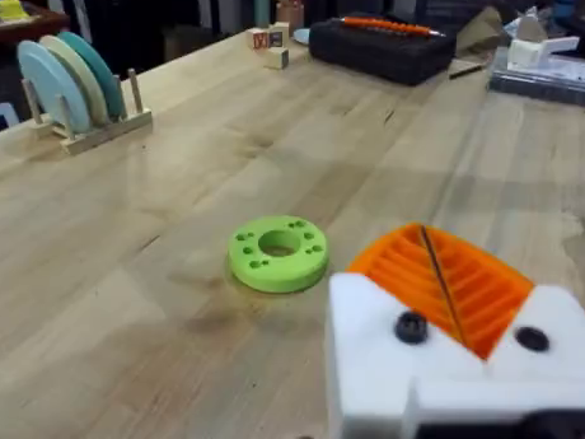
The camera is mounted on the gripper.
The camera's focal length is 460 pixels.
- Could you tell me whether the black case would fit into a gap 10 cm wide? (Y/N)
- Y
- Okay, and how long is the black case? Tell me briefly.
- close to 25.8 cm
